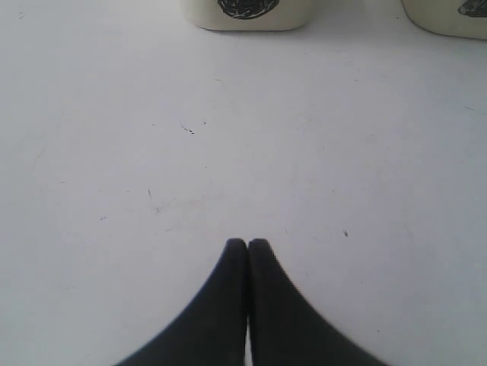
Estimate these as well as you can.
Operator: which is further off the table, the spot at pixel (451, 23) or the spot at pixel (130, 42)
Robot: spot at pixel (451, 23)
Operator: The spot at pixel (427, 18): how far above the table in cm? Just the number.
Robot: 2.0
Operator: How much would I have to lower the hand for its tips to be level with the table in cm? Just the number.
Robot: 10.2
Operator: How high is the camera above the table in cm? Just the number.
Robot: 21.1
